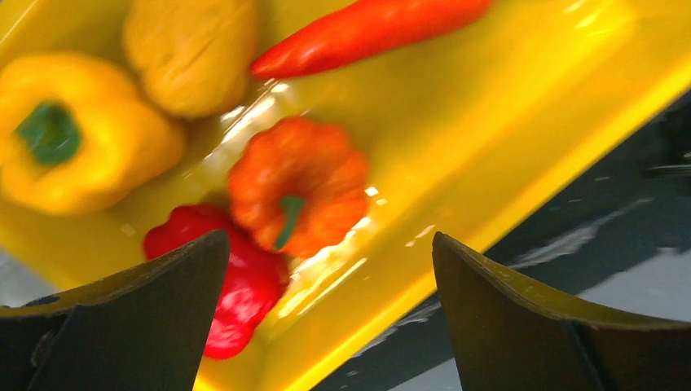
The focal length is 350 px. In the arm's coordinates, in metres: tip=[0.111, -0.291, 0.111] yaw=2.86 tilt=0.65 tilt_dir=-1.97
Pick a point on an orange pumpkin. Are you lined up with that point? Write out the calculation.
Orange pumpkin: at (297, 191)
Going straight down, the gripper lands at: (326, 209)
Gap right in the picture: about -0.015 m
Gap up in the picture: about 0.009 m
Picture right, in the arm's axes = (cos(yaw), sin(yaw)) = (cos(2.86), sin(2.86)) = (-0.961, 0.278)
Picture up, in the arm's axes = (-sin(yaw), cos(yaw)) = (-0.278, -0.961)
Move = gap right * picture right + gap up * picture up = -0.015 * (-0.961, 0.278) + 0.009 * (-0.278, -0.961) = (0.012, -0.013) m
Target = tip + move = (0.111, -0.291) + (0.012, -0.013) = (0.123, -0.304) m
Distance to move = sqrt(0.012^2 + (-0.013)^2) = 0.018 m
Lined up (within 0.02 m)? 0.018 < 0.02, so yes
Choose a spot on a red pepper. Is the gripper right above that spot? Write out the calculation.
Red pepper: at (244, 285)
Going straight down, the gripper lands at: (326, 209)
Gap right in the picture: about -0.045 m
Gap up in the picture: about -0.041 m
Picture right, in the arm's axes = (cos(yaw), sin(yaw)) = (cos(2.86), sin(2.86)) = (-0.961, 0.278)
Picture up, in the arm's axes = (-sin(yaw), cos(yaw)) = (-0.278, -0.961)
Move = gap right * picture right + gap up * picture up = -0.045 * (-0.961, 0.278) + (-0.041) * (-0.278, -0.961) = (0.055, 0.027) m
Target = tip + move = (0.111, -0.291) + (0.055, 0.027) = (0.166, -0.264) m
Distance to move = sqrt(0.055^2 + 0.027^2) = 0.061 m
Lined up (within 0.02 m)? 0.061 >= 0.02, so no
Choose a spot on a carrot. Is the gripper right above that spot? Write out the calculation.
Carrot: at (367, 32)
Going straight down, the gripper lands at: (326, 209)
Gap right in the picture: about 0.023 m
Gap up in the picture: about 0.094 m
Picture right, in the arm's axes = (cos(yaw), sin(yaw)) = (cos(2.86), sin(2.86)) = (-0.961, 0.278)
Picture up, in the arm's axes = (-sin(yaw), cos(yaw)) = (-0.278, -0.961)
Move = gap right * picture right + gap up * picture up = 0.023 * (-0.961, 0.278) + 0.094 * (-0.278, -0.961) = (-0.048, -0.084) m
Target = tip + move = (0.111, -0.291) + (-0.048, -0.084) = (0.063, -0.375) m
Distance to move = sqrt((-0.048)^2 + (-0.084)^2) = 0.097 m
Lined up (within 0.02 m)? 0.097 >= 0.02, so no
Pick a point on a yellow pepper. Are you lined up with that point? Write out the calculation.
Yellow pepper: at (81, 138)
Going straight down, the gripper lands at: (326, 209)
Gap right in the picture: about -0.108 m
Gap up in the picture: about 0.039 m
Picture right, in the arm's axes = (cos(yaw), sin(yaw)) = (cos(2.86), sin(2.86)) = (-0.961, 0.278)
Picture up, in the arm's axes = (-sin(yaw), cos(yaw)) = (-0.278, -0.961)
Move = gap right * picture right + gap up * picture up = -0.108 * (-0.961, 0.278) + 0.039 * (-0.278, -0.961) = (0.093, -0.068) m
Target = tip + move = (0.111, -0.291) + (0.093, -0.068) = (0.204, -0.359) m
Distance to move = sqrt(0.093^2 + (-0.068)^2) = 0.115 m
Lined up (within 0.02 m)? 0.115 >= 0.02, so no
